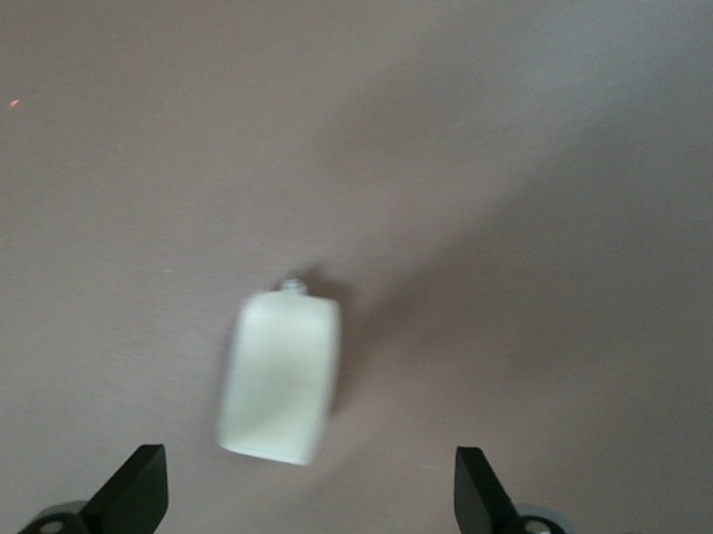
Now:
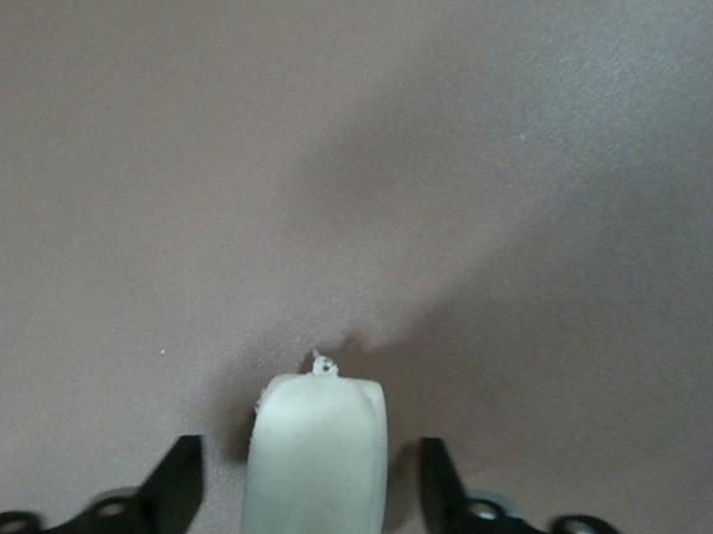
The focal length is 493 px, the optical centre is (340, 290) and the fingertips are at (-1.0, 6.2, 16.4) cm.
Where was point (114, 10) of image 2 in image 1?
out of view
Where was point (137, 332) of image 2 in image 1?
[145, 253]
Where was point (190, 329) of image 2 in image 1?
[188, 255]
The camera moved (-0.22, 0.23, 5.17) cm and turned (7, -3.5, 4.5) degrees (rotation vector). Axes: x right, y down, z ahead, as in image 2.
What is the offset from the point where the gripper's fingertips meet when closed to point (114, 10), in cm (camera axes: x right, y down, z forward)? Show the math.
Match in image 1: out of view, so can't triangulate
Estimated depth ~ 17.0 cm
Right of the camera ~ -7.9 cm
Down from the camera ~ -9.8 cm
Offset = (right, down, depth) - fingertips = (-7.9, -9.8, 17.0) - (-1.0, 6.2, 16.4) = (-6.9, -16.0, 0.6) cm
Is that point where the fingertips would close? no
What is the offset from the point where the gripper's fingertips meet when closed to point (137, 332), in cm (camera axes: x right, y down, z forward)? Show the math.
Match in image 1: (145, 253)
Lens distortion: small
With the camera's turn undone = (145, 253) rotated by (-7, 3.5, -4.5) degrees = (179, 327)
Parallax in x = 179 - 137 = 42 px
Pixels from centre = 179 - 340 = -161 px
Depth = (focal length * move right - pixels from centre * move ahead) / parallax = (493 * (-0.22) - (-161) * 5.17) / 42 = (-108.46 - (-832.37)) / 42 = 723.91 / 42 = 17.2 cm
Right of the camera = (x - centre x) * depth / focal length = (137 - 340) * 17.2 / 493 = -7.1 cm
Down from the camera = (y - centre y) * depth / focal length = (332 - 290) * 17.2 / 493 = 1.5 cm
Offset = (right, down, depth) - fingertips = (-7.1, 1.5, 17.2) - (-1.0, 6.2, 16.4) = (-6.1, -4.7, 0.8) cm
Is that point where the fingertips would close? no
